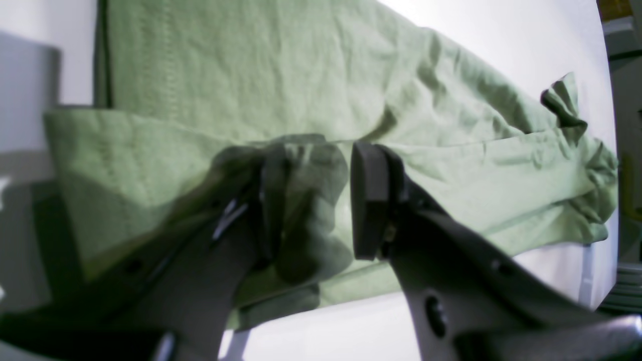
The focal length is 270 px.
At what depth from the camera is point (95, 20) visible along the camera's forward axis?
10.8cm

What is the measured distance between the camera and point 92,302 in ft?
0.170

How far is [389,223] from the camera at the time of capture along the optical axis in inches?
3.47

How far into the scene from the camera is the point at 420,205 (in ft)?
0.270

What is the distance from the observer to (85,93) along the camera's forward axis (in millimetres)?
103

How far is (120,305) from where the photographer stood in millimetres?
52

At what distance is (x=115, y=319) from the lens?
0.050 metres

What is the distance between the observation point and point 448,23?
0.244 meters
